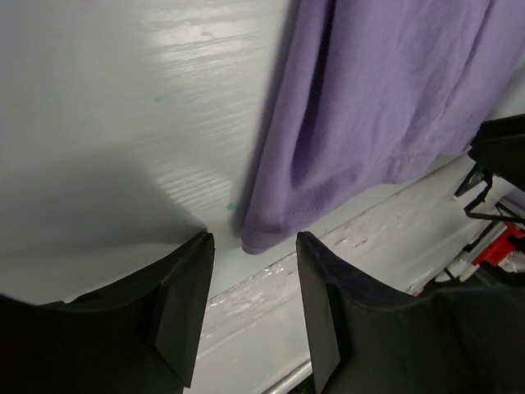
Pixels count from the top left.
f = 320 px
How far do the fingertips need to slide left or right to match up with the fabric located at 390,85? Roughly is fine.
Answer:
That's 7 cm right.
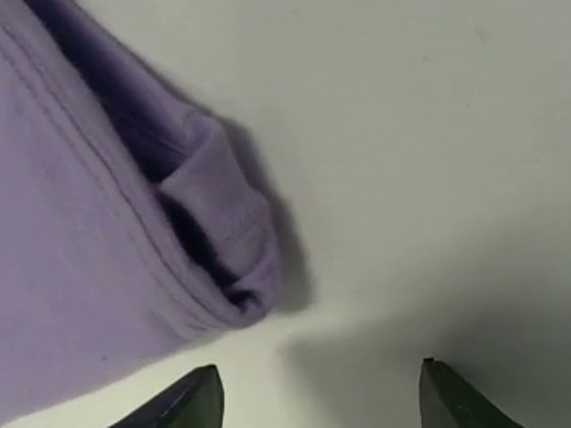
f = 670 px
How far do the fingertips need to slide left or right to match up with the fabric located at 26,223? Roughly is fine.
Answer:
That's 8 cm left.
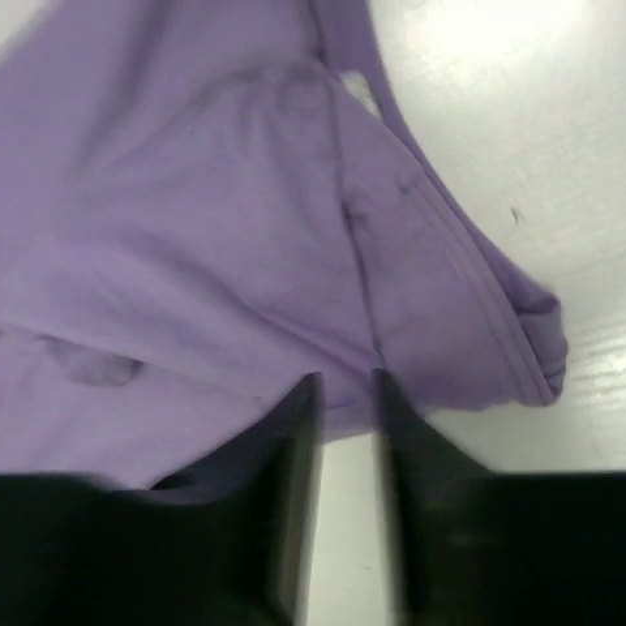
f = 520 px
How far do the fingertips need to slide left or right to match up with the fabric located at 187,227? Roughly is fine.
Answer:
That's 7 cm left.
